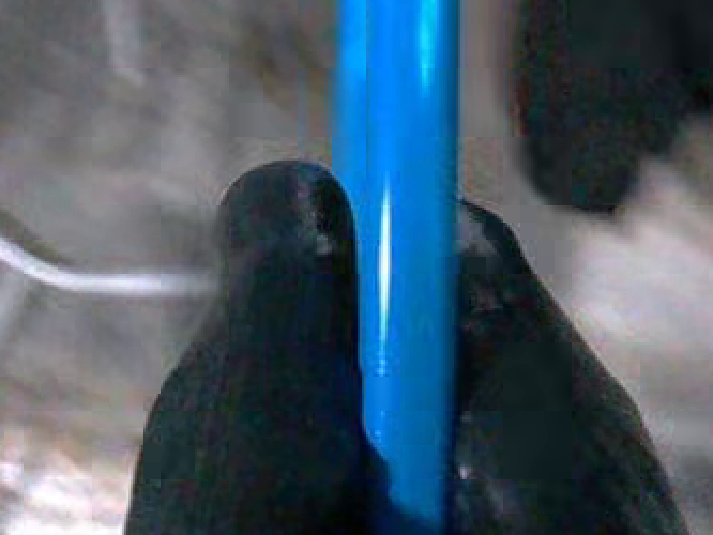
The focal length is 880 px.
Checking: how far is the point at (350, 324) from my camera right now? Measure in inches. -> 2.8 in from the camera.
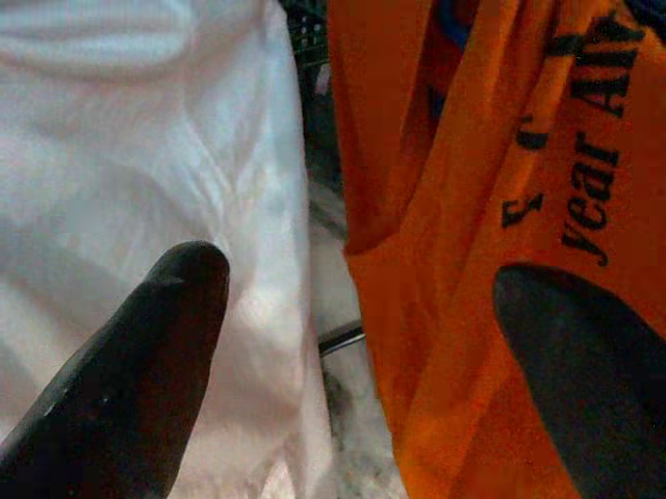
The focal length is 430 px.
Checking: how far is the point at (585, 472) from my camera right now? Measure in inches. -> 2.7 in from the camera.
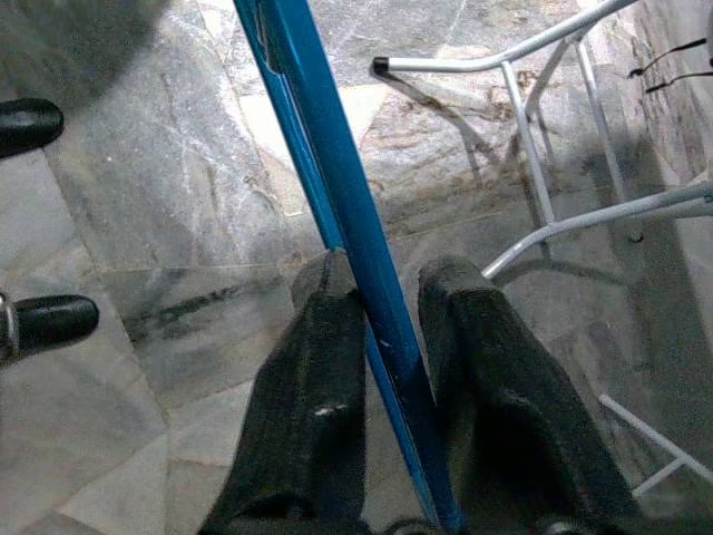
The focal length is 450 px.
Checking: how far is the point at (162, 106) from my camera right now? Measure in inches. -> 27.9 in from the camera.
